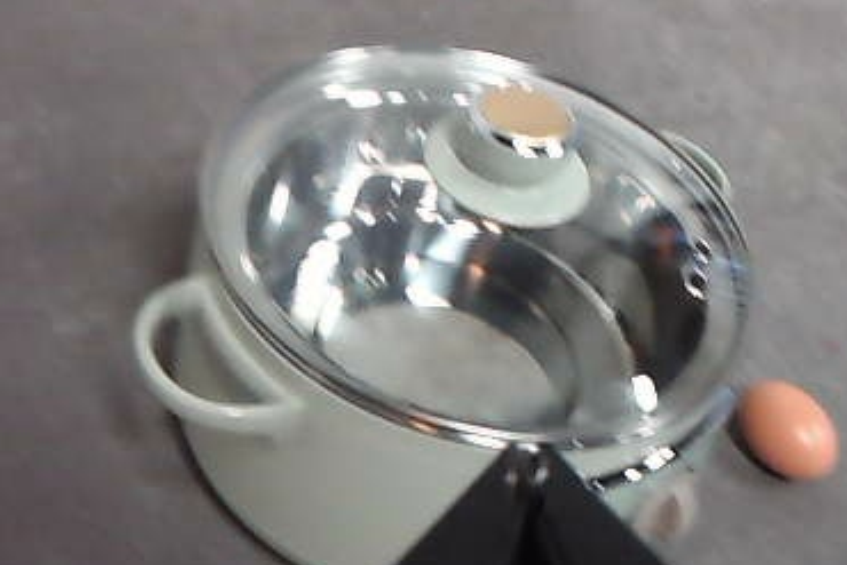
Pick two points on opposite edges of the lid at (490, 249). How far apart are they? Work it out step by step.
Real size ~ 23.9 cm
Edges: (203, 185), (745, 307)
Apparent size = sqrt((745 - 203)**2 + (307 - 185)**2) = 556 px
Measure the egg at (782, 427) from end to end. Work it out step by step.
Real size ~ 5.9 cm
Edges: (746, 391), (827, 472)
Apparent size = sqrt((827 - 746)**2 + (472 - 391)**2) = 115 px
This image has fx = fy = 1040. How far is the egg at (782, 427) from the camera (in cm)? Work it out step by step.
Distance = focal length * real size / apparent size = 1040 * 5.9 / 115 = 53.4 cm
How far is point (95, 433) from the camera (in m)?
0.473
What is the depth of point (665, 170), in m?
0.517
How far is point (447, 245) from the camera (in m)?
0.556
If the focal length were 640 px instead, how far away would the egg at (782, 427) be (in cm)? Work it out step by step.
Distance = focal length * real size / apparent size = 640 * 5.9 / 115 = 32.8 cm
